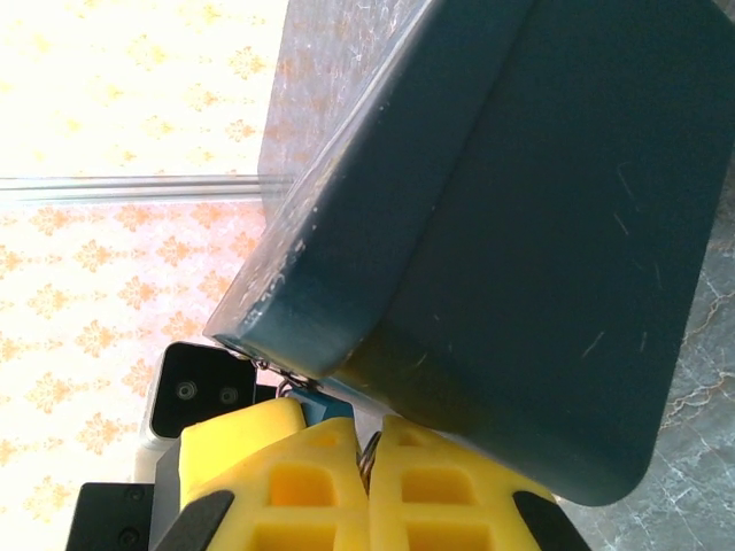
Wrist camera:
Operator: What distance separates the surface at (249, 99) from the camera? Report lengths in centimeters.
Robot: 67.2 centimeters
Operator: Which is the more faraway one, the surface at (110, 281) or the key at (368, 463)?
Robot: The surface at (110, 281)
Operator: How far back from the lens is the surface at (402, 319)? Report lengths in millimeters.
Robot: 71 millimeters
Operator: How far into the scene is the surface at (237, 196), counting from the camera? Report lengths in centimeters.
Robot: 85.4 centimeters
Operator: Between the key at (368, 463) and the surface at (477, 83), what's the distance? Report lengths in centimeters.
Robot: 6.9 centimeters
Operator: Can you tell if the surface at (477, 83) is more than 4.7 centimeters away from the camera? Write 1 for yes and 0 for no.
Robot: 1
